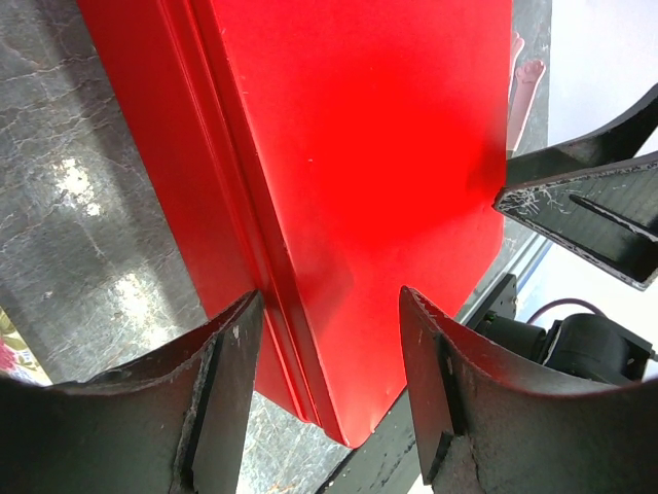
The distance between the camera and the point at x=227, y=167 comes out to 12.4 centimeters.
The distance between the camera and the point at x=279, y=234 comes out to 12.8 centimeters.
The distance between the camera and the point at x=245, y=100 comes out to 11.0 centimeters.
The distance between the camera and the point at x=300, y=400 comes out to 17.5 centimeters.
The distance between the camera and the point at x=264, y=290 comes out to 14.6 centimeters.
The distance between the camera and the point at x=317, y=444 comes out to 28.0 centimeters.
Measured from the camera, the point at x=576, y=295 is 68.4 centimeters away.
